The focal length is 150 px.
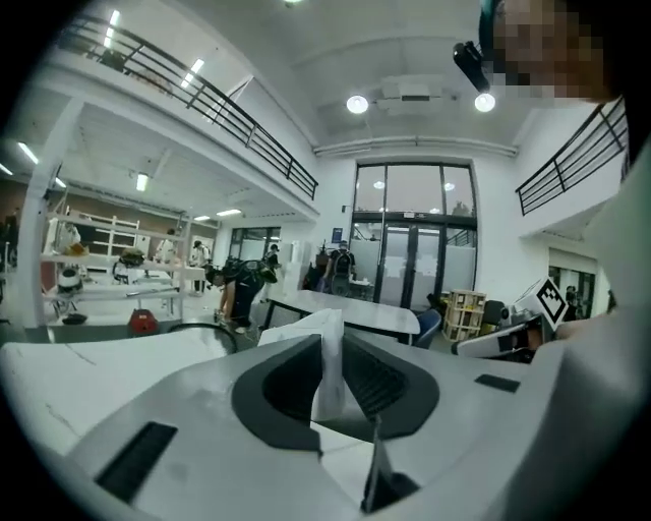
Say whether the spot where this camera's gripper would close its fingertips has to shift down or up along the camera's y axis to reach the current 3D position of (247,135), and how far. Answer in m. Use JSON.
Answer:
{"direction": "up", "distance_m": 2.406}

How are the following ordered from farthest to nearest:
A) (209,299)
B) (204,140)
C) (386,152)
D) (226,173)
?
(386,152) → (209,299) → (226,173) → (204,140)

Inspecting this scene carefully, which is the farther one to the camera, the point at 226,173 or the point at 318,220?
the point at 318,220

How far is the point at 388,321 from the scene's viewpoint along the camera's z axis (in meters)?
0.97

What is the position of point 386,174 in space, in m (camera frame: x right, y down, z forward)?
(1.685, -2.535, 4.119)

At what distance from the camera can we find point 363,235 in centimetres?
425.0

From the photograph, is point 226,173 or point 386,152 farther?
point 386,152

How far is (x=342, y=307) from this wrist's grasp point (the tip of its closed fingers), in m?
1.15

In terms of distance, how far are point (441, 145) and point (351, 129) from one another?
2.65m

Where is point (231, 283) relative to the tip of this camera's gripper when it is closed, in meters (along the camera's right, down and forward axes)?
(-1.241, 0.249, 1.634)

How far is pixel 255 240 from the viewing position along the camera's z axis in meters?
5.62

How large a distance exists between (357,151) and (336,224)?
2.27 m

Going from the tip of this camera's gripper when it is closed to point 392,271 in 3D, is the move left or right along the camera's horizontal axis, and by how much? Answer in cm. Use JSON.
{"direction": "right", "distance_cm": 163.6}

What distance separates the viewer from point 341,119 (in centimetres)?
358.2

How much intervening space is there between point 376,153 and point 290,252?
386.1cm

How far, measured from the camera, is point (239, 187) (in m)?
3.06

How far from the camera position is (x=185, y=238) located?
1.62 meters

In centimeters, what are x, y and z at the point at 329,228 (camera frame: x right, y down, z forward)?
(-1.0, -88.9, 436.6)

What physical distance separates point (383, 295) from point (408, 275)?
828mm

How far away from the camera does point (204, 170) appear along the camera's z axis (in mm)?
2269

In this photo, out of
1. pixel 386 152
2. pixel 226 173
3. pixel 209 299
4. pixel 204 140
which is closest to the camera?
pixel 204 140

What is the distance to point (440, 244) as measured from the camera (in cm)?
342.2

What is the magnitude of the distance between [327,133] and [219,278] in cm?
517.0

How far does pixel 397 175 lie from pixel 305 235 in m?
3.28

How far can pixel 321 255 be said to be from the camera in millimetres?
3815

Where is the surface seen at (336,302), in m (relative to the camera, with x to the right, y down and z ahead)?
(0.060, 0.387, 1.346)

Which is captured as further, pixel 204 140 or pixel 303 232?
pixel 303 232
